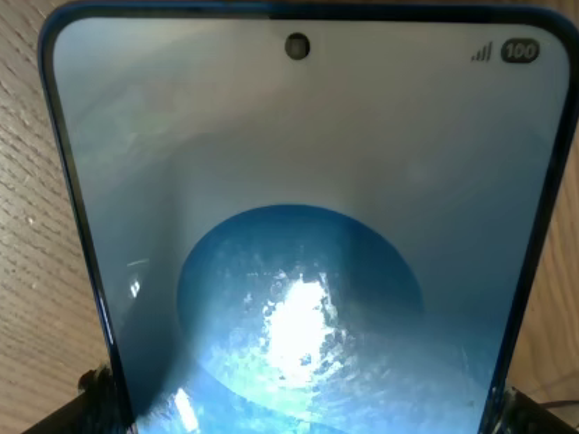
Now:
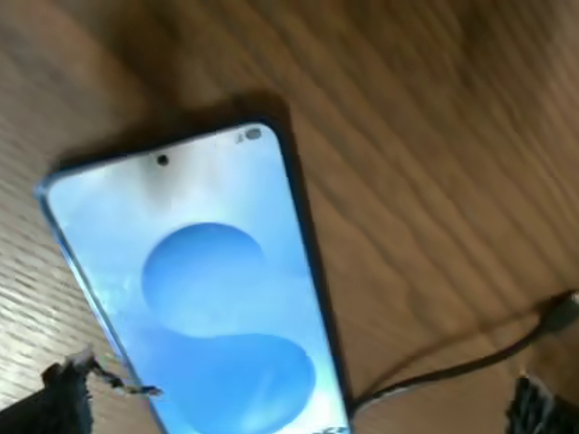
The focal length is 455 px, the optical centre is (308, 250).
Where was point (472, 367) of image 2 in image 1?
hidden
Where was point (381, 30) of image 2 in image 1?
out of view
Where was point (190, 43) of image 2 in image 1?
out of view
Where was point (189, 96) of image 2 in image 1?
out of view
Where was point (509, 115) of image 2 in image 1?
hidden
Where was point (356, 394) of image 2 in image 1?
hidden
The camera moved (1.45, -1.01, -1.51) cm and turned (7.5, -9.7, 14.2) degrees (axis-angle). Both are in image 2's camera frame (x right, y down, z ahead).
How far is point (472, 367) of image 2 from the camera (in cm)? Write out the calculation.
Match in image 1: hidden, so can't triangulate
Depth by eye ≈ 24.1 cm
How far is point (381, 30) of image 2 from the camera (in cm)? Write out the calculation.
Match in image 1: out of view, so can't triangulate
Depth by eye ≈ 15.4 cm
